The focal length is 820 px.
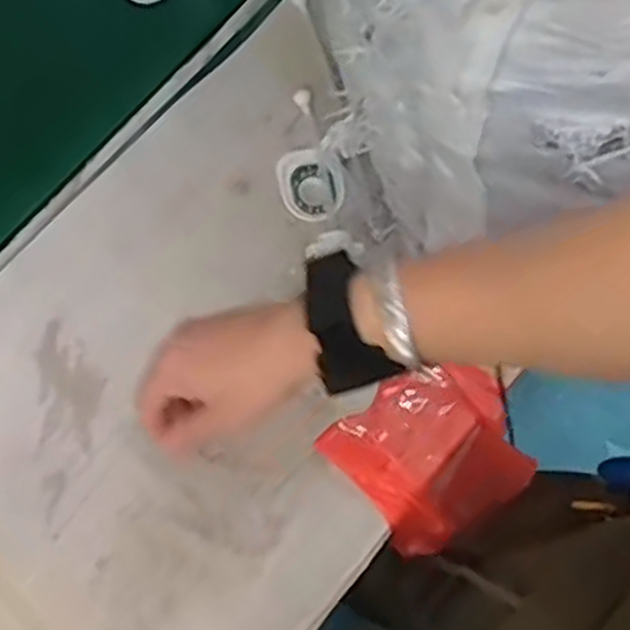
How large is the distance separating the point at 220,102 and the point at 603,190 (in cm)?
31.8

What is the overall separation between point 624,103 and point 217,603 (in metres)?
0.40

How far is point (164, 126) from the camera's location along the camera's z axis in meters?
0.63

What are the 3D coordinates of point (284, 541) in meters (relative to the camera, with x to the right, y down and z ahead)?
(-0.022, 0.157, 0.572)

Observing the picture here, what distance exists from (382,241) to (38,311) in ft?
0.85

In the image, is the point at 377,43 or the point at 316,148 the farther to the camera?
the point at 316,148

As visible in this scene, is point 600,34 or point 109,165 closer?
point 600,34

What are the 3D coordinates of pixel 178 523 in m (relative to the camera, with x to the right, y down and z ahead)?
(-0.096, 0.146, 0.566)

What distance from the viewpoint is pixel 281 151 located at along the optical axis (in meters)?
0.63

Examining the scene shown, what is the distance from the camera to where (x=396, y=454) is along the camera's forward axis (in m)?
0.59

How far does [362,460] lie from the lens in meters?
0.58

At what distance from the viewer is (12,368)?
570 millimetres

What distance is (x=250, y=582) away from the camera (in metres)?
0.56

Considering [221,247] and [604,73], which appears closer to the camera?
[604,73]

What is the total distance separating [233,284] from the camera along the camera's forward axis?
60.6 cm

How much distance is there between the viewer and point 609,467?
57.1 centimetres

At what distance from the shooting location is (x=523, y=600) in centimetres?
44.1

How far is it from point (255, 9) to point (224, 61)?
0.166 ft

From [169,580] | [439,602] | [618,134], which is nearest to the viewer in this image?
[618,134]

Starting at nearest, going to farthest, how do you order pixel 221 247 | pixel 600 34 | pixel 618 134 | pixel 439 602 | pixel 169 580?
1. pixel 600 34
2. pixel 618 134
3. pixel 169 580
4. pixel 221 247
5. pixel 439 602

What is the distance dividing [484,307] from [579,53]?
0.386 feet

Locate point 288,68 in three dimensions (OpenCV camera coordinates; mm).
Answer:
(-22, -195, 642)

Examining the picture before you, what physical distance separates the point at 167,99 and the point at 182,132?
2.9 centimetres
